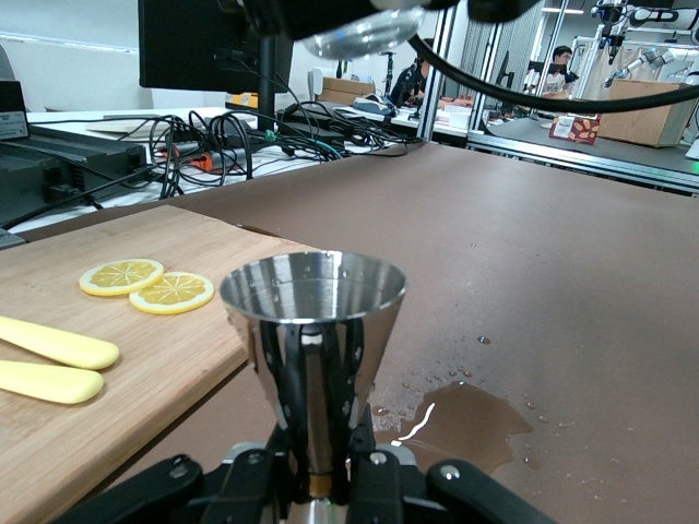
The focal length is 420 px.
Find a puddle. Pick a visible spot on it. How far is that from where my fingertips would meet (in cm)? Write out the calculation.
Where the fingertips would meet: pixel (326, 426), depth ≈ 16.4 cm
Puddle: pixel (462, 423), depth ≈ 26.3 cm
Forward = object depth - fingertip depth = 26.3 - 16.4 = 9.9 cm
Right of the fingertips ≈ 7.8 cm
Down from the fingertips ≈ 3.6 cm
Total distance = √(forward² + right² + down²) = √(9.9² + 7.8² + 3.6²) = 13.1 cm
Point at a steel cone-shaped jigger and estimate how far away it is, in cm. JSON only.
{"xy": [331, 346], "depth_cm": 8.9}
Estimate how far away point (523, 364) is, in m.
0.33
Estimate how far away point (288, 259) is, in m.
0.12
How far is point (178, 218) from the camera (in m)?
0.46
